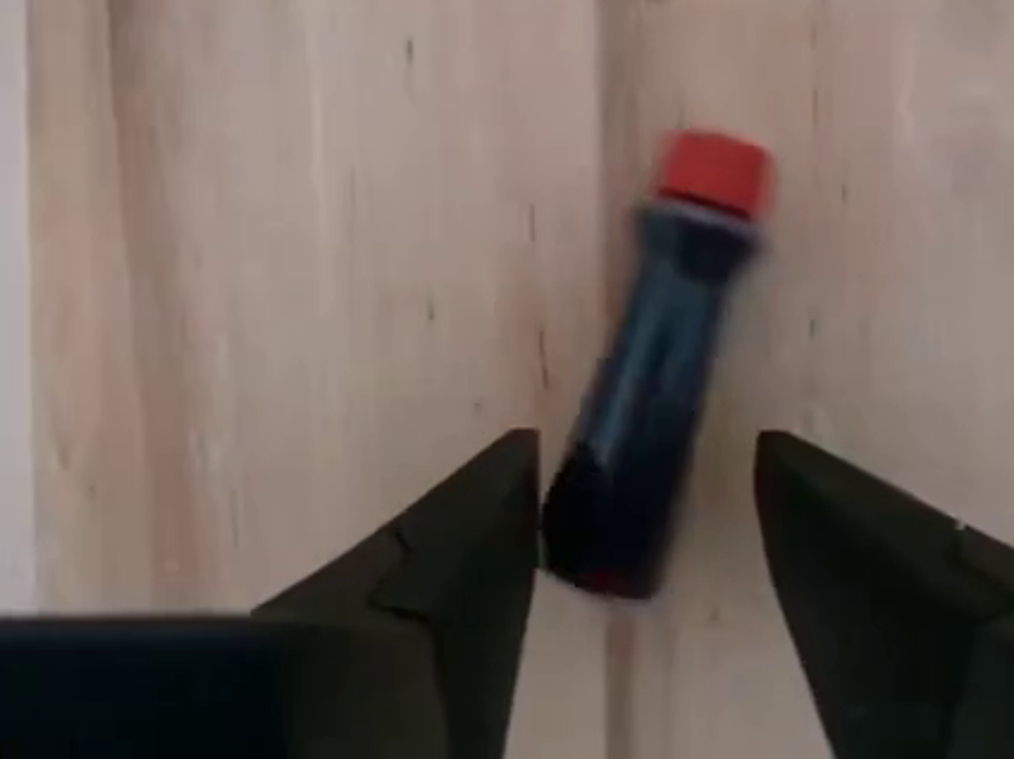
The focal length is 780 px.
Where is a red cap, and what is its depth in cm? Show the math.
Position in the image: (714, 173)
Opposite edges: (667, 157), (766, 185)
Apparent size = √((766 − 667)² + (185 − 157)²) = 103 px
Physical size ≈ 1.4 cm
Depth = focal length × physical size ÷ apparent size = 780 × 1.4 ÷ 103 = 10.6 cm
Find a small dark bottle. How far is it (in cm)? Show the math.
Position in the image: (609, 507)
Opposite edges: (588, 590), (719, 134)
Apparent size = √((719 − 588)² + (590 − 134)²) = 474 px
Physical size ≈ 6.2 cm
Depth = focal length × physical size ÷ apparent size = 780 × 6.2 ÷ 474 = 10.2 cm
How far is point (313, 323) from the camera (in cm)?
11.8
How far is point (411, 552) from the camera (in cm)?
6.9
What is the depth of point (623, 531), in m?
0.098
